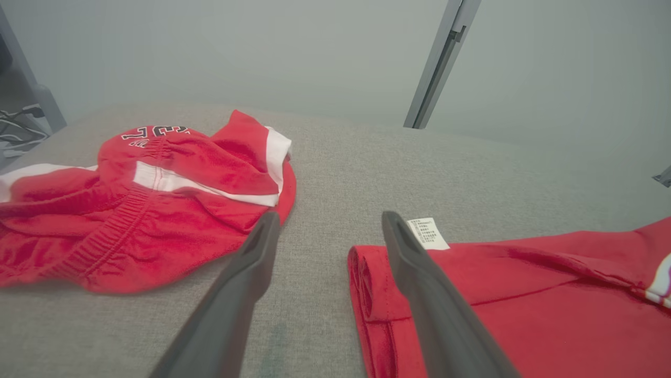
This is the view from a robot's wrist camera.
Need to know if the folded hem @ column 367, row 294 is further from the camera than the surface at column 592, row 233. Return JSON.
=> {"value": false}
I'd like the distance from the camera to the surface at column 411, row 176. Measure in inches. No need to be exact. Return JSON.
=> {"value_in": 12}
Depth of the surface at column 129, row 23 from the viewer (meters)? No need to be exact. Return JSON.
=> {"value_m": 0.51}
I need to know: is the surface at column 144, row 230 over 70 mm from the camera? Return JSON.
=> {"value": true}
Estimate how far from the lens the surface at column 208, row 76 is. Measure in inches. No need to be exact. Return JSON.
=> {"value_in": 23}
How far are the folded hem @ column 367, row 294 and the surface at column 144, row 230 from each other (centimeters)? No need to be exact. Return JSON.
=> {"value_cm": 15}
